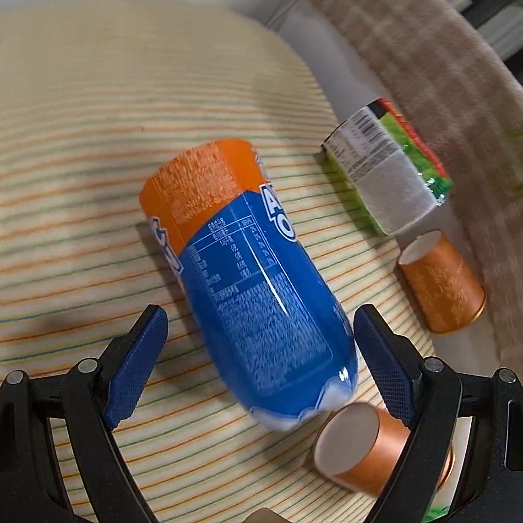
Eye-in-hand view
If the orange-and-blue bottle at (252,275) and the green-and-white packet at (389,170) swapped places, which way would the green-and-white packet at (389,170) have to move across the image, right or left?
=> left
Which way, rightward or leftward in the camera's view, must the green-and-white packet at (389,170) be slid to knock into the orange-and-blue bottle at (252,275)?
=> leftward
